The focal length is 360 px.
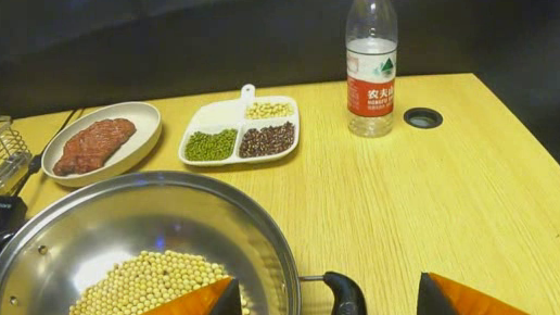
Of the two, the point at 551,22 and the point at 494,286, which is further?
the point at 551,22

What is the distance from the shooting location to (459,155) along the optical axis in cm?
37.7

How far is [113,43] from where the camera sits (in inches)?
21.63

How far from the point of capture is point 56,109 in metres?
0.652

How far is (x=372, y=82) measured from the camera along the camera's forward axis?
38.8 cm

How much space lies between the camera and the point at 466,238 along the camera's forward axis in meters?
0.278

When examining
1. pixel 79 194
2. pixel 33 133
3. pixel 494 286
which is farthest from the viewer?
pixel 33 133

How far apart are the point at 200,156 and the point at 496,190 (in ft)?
1.162

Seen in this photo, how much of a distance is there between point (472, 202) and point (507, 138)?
149mm

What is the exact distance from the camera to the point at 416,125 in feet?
1.453

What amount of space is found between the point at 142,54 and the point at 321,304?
0.534 metres

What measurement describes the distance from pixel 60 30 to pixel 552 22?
0.914 m

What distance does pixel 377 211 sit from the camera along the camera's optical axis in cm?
33.0

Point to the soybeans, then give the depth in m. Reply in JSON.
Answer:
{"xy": [149, 290], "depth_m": 0.283}

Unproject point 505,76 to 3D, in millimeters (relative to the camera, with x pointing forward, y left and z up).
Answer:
(525, -408, 166)

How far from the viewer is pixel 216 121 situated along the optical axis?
0.501 m

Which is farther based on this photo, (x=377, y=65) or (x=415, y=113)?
(x=415, y=113)

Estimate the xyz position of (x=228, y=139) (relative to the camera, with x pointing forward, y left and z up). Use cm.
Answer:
(45.6, 6.8, 2.6)
